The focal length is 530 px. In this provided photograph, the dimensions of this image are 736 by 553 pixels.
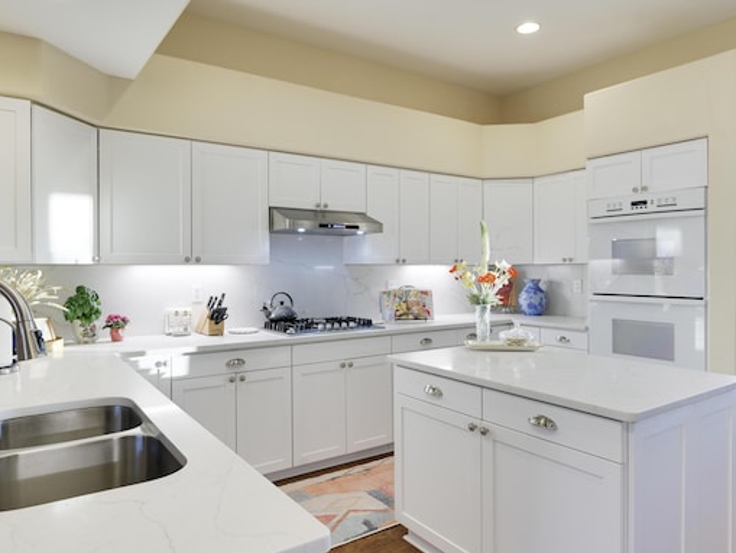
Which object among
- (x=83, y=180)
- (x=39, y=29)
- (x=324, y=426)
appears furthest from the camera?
(x=324, y=426)

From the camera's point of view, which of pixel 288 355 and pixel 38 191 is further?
pixel 288 355

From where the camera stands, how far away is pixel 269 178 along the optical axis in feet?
11.6

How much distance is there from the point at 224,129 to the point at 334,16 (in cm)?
112

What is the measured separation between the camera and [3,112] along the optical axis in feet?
8.18

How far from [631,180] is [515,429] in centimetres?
239

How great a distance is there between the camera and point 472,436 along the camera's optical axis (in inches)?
83.9

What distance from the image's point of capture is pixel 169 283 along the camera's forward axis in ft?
11.3

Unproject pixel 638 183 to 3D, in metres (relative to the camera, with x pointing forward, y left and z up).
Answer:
(3.55, -1.81, 0.62)

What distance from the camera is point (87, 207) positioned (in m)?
2.91

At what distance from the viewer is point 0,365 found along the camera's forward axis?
81.8 inches

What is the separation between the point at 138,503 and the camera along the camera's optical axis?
0.96 metres

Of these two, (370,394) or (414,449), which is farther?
(370,394)

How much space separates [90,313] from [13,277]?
417 mm

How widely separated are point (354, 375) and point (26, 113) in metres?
2.36

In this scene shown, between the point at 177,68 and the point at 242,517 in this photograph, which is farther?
the point at 177,68

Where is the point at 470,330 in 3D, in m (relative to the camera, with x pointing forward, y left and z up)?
(4.18, -0.81, -0.43)

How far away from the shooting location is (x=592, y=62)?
178 inches

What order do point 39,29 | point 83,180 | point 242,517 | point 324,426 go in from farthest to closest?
1. point 324,426
2. point 83,180
3. point 39,29
4. point 242,517

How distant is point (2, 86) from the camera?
2465mm

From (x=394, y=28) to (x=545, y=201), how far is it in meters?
1.88

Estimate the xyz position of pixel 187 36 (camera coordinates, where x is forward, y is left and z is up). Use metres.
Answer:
(3.54, 1.21, 1.60)

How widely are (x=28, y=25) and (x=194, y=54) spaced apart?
130cm
